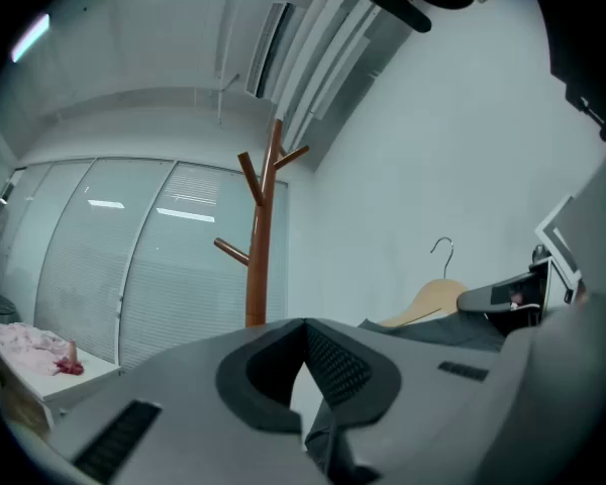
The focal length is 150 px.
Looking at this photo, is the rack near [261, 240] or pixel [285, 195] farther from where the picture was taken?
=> Pixel [285, 195].
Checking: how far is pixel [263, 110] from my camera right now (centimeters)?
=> I'd estimate 150 centimeters.
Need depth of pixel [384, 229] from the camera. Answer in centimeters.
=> I'd say 67 centimeters.
